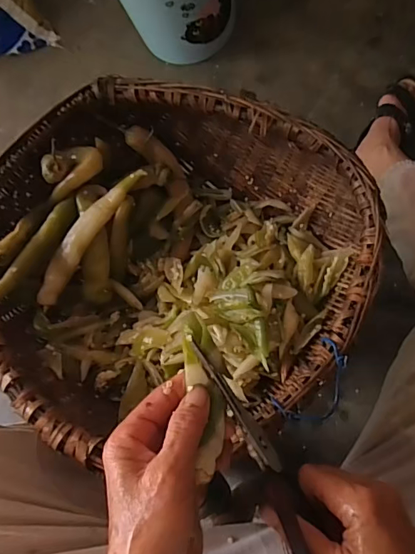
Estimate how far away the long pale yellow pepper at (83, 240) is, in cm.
44.4
